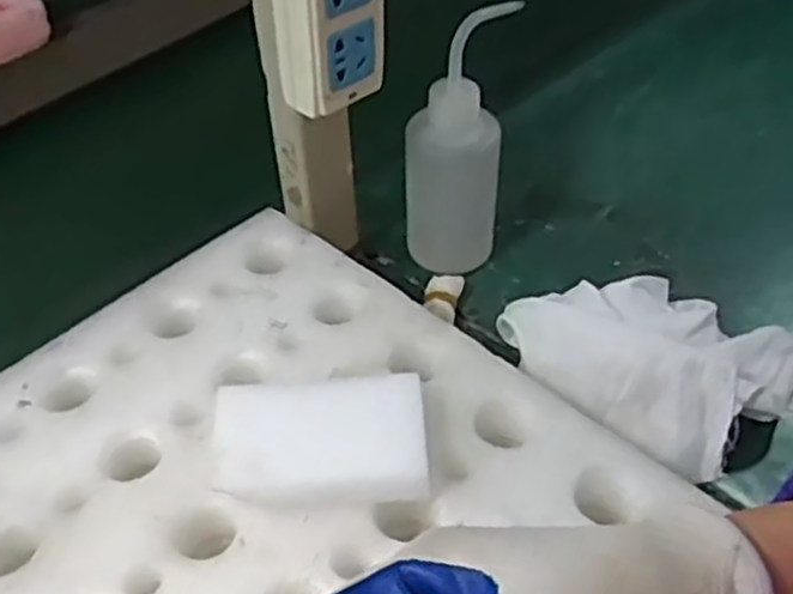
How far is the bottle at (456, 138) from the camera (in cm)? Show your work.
Endpoints: (471, 11), (439, 276)
True size: about 17.5 cm
Apparent size = sqrt((471 - 439)^2 + (276 - 11)^2) = 267 px
Focal length: about 870 px
Distance = focal length * true size / apparent size = 870 * 17.5 / 267 = 57.0 cm
